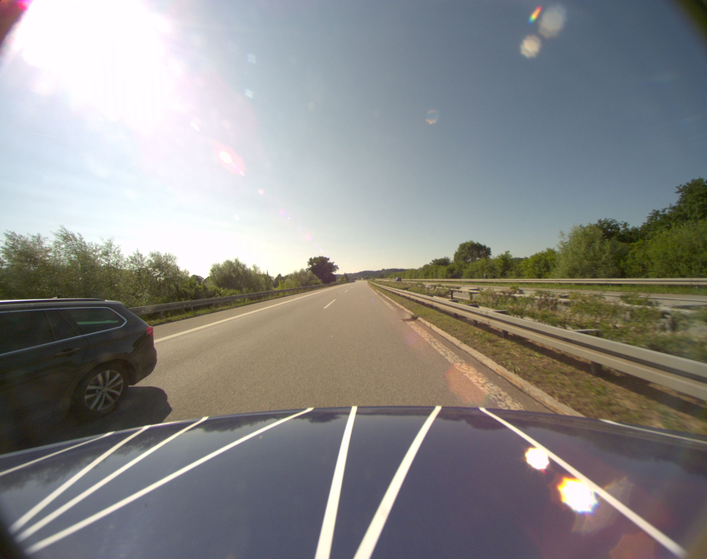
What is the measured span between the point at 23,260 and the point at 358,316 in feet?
50.7

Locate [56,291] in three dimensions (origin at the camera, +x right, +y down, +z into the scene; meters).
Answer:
(-14.83, 0.48, 12.35)

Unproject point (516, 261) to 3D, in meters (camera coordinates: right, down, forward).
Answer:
(22.77, -2.88, 34.94)

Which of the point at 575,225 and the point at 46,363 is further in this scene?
the point at 575,225

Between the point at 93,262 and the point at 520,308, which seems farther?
the point at 93,262

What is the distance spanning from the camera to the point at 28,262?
11449mm

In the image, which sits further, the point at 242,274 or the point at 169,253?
the point at 242,274

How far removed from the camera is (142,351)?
3.54 metres

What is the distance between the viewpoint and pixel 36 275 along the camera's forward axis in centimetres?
1174

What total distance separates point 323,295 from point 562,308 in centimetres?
2339

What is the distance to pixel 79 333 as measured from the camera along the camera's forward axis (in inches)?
112

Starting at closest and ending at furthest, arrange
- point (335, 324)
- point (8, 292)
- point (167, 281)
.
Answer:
point (335, 324) → point (8, 292) → point (167, 281)

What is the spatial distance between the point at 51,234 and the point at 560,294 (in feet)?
94.2

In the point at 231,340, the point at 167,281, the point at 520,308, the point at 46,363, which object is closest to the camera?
the point at 46,363

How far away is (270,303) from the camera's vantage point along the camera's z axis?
61.7ft

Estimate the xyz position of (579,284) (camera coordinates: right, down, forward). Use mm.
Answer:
(16162, 146, 17837)

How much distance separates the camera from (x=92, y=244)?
1368 cm

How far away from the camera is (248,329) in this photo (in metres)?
8.92

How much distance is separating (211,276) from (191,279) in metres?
5.88

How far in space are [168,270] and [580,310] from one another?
2348 centimetres

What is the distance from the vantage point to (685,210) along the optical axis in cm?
2415

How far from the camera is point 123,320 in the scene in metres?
3.48

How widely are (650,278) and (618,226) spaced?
30.0 meters
